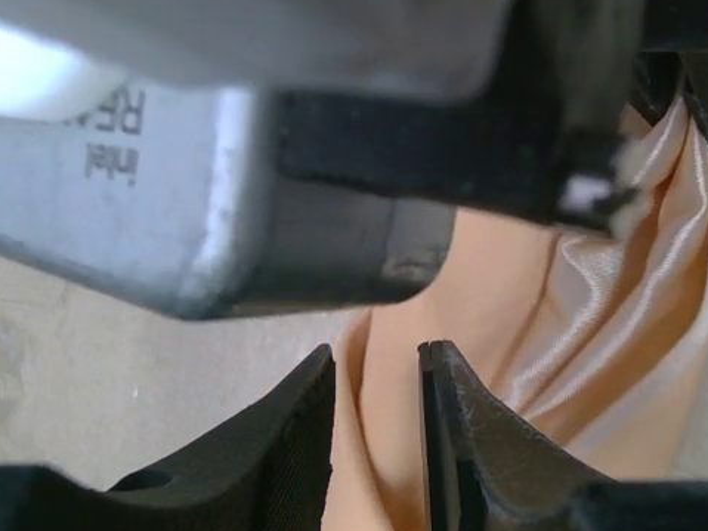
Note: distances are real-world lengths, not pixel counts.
Euclidean pixel (460, 298)–pixel (398, 435)	4.6 centimetres
depth to pixel (201, 332)	23.4 centimetres
pixel (460, 298) minus pixel (203, 488) depth	12.2 centimetres
pixel (398, 435) depth	19.6 centimetres
camera depth of pixel (455, 271)	19.4 centimetres
pixel (315, 414) distance from lens	10.8 centimetres
